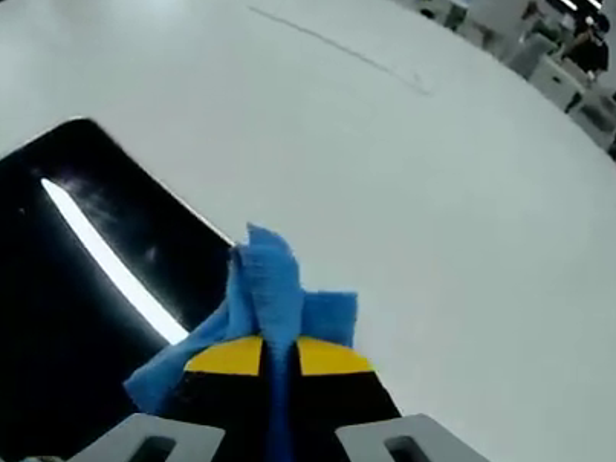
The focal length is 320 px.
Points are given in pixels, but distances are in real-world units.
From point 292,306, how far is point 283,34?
36.2cm

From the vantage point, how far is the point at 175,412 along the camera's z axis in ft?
0.207

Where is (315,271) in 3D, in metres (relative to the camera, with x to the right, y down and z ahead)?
(0.004, 0.021, 0.170)

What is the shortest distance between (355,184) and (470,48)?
75.8cm

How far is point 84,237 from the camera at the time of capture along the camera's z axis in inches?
5.24

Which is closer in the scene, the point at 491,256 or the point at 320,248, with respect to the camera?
the point at 320,248

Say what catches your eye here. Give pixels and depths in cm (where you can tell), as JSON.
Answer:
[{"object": "mirror", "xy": [46, 263]}, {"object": "blue cloth", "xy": [272, 288], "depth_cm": 12.4}]

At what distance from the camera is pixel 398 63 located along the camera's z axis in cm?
39.8

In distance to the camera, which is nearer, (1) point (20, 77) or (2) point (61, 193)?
(2) point (61, 193)

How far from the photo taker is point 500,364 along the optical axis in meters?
0.166

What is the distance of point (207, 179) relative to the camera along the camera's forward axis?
18.4 centimetres

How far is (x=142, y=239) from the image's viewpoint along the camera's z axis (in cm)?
14.4

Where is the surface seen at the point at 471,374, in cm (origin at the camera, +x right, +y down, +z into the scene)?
(9.7, 8.5, 15.9)

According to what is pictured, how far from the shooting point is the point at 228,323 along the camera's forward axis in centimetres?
12.3

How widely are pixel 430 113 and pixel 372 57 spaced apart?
0.124m

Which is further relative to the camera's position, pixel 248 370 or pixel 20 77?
pixel 20 77

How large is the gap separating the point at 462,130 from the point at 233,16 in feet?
1.089

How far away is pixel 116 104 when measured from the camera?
20.0 cm
